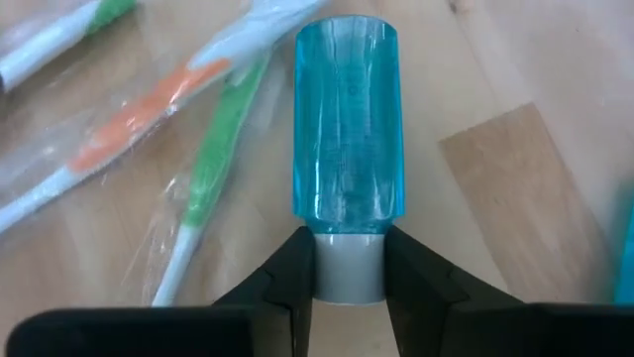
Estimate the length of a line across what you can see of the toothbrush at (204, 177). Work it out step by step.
True size ≈ 1.1 cm
Edge pixels: (193, 173), (223, 185)
Size in the image = √((223 - 193)² + (185 - 173)²) = 32 px
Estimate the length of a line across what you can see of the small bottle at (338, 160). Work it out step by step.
True size ≈ 3.2 cm
Edge pixels: (294, 160), (402, 160)
Size in the image = 402 - 294 = 108 px
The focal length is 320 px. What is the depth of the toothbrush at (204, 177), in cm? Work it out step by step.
Distance from the camera = focal length × true size / size in the image = 320 × 1.1 / 32 = 11.0 cm
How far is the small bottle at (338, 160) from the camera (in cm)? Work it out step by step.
Distance from the camera = focal length × true size / size in the image = 320 × 3.2 / 108 = 9.5 cm
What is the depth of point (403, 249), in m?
0.09
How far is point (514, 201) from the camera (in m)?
0.12
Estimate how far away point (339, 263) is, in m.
0.09
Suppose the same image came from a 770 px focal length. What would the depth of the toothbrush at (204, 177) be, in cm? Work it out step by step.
Distance from the camera = focal length × true size / size in the image = 770 × 1.1 / 32 = 26.5 cm
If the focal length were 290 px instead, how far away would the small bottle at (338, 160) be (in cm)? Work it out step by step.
Distance from the camera = focal length × true size / size in the image = 290 × 3.2 / 108 = 8.6 cm
